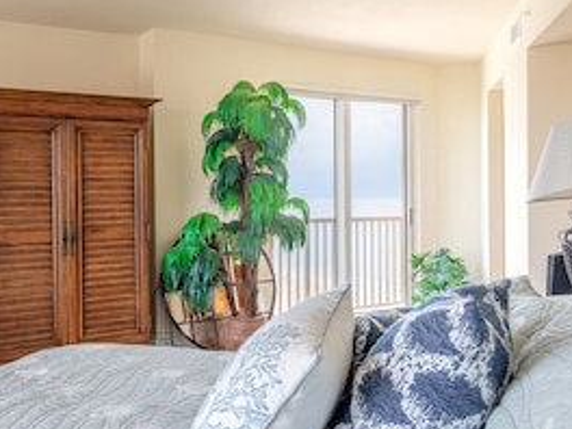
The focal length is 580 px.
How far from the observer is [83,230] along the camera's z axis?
140 inches

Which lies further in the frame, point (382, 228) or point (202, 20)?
point (382, 228)

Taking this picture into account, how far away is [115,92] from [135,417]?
345 centimetres

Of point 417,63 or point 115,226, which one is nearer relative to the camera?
point 115,226

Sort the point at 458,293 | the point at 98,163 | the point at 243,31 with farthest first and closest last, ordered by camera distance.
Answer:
the point at 243,31, the point at 98,163, the point at 458,293

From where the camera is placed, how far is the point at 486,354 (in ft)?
2.87

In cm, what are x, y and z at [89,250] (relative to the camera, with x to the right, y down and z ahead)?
(-129, 23, 360)

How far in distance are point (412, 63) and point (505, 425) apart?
495 cm

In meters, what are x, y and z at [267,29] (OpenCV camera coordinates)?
(-0.16, -1.38, 4.25)

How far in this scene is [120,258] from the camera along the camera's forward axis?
374 cm

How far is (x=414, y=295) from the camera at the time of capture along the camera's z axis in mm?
5296

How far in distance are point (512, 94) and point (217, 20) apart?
2.09m

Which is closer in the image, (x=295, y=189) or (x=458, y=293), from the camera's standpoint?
(x=458, y=293)

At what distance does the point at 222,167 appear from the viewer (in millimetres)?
3852

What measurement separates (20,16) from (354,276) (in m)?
3.54

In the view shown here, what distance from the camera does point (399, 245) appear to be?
5.59 metres

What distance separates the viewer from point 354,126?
5.31m

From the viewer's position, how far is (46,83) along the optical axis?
156 inches

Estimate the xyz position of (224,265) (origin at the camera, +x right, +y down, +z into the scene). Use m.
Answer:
(-0.45, 0.34, 3.94)

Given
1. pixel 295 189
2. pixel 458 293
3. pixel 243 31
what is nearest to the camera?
pixel 458 293

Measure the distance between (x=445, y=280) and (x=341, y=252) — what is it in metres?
0.88

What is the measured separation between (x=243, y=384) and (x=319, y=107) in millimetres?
4433

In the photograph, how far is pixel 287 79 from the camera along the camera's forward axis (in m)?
4.78
